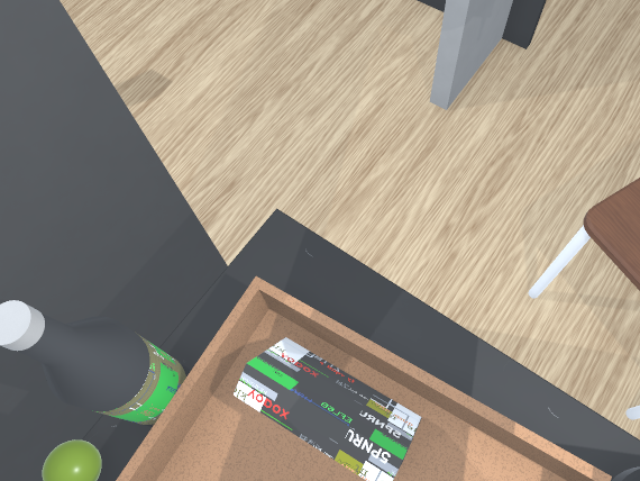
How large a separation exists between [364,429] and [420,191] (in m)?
1.237

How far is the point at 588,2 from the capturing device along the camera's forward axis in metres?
1.936

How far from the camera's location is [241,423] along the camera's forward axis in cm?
60.6

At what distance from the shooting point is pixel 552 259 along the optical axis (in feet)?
5.051

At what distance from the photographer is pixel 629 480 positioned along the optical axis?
1.714 feet

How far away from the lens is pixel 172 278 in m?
1.213

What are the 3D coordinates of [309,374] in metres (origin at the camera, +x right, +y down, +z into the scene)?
(-0.011, 0.140, 0.562)

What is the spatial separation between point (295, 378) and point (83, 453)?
23.7 cm

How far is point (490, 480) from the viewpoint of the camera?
0.561 meters

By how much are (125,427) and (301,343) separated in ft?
0.722

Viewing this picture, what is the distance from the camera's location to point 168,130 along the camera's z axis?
1842 mm

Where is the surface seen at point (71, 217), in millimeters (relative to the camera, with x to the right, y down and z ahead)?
(-391, -36, 853)

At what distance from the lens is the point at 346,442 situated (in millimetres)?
504
